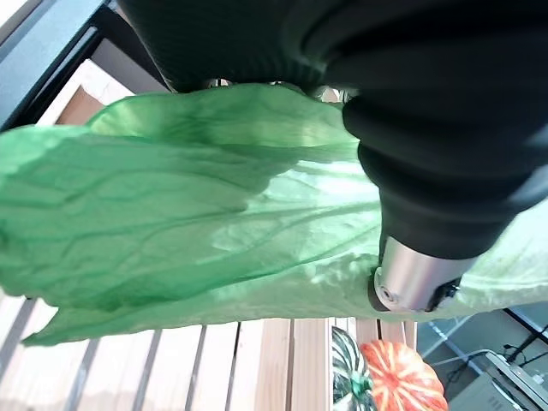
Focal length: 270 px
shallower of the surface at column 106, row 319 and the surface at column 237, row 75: surface at column 237, row 75
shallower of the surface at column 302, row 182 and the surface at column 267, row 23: surface at column 267, row 23
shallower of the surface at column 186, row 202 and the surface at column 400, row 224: surface at column 400, row 224
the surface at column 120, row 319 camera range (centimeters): 12
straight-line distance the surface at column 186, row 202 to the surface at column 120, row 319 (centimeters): 6
